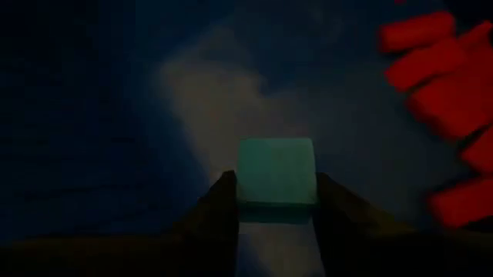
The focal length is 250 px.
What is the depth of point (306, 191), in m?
0.089
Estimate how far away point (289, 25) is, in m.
0.311
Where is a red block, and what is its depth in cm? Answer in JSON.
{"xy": [413, 33], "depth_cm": 26.0}
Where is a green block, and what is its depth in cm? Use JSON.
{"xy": [276, 191], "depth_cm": 9.0}
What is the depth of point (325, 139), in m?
0.288
